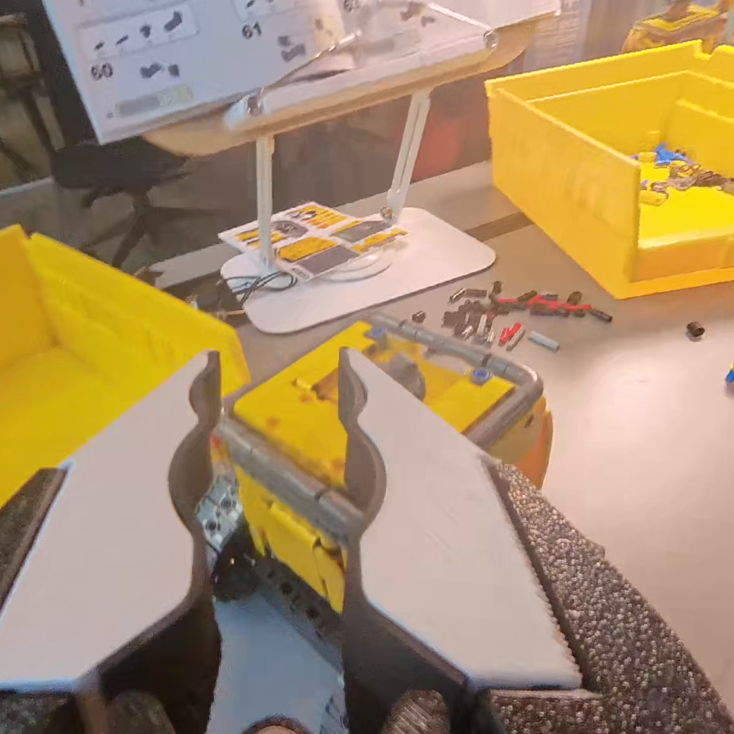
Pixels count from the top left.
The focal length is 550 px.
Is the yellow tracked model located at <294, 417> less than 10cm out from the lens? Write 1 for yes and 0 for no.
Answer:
0
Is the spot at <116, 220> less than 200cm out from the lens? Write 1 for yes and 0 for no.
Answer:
0
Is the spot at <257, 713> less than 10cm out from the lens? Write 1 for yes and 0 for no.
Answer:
0
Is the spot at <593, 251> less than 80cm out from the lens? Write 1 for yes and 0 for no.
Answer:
1
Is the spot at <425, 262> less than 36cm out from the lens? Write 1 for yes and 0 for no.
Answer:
0
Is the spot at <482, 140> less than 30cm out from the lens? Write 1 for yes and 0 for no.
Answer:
0
